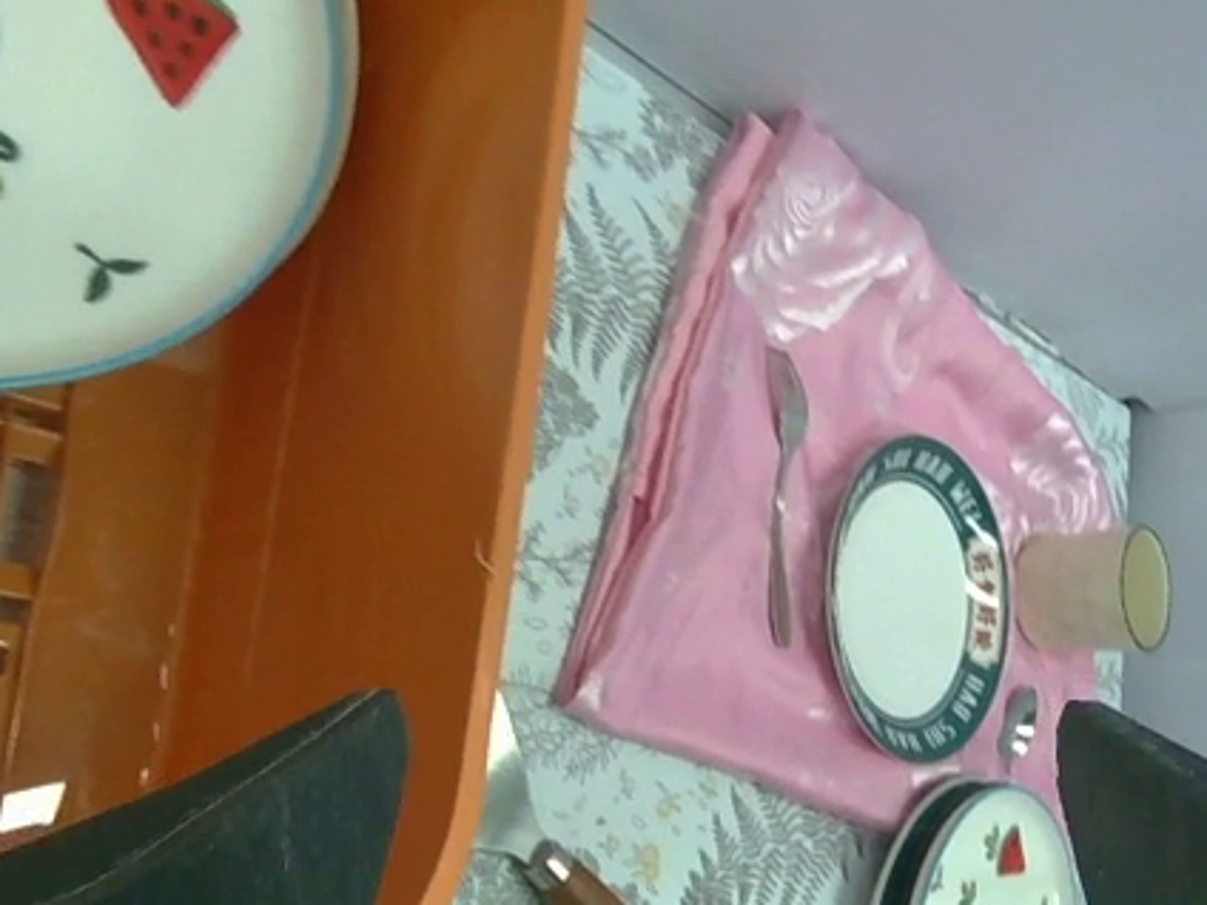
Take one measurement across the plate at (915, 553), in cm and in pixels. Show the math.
Physical size ≈ 19.8 cm
Edges: (918, 436), (918, 761)
Size in the image = 761 − 436 = 325 px
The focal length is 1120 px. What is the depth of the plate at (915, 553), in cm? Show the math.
Distance = focal length × physical size / size in the image = 1120 × 19.8 / 325 = 68.2 cm
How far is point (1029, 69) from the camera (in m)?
0.561
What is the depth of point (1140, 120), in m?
0.597
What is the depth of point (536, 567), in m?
0.492
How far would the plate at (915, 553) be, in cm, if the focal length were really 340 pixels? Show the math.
Distance = focal length × physical size / size in the image = 340 × 19.8 / 325 = 20.7 cm
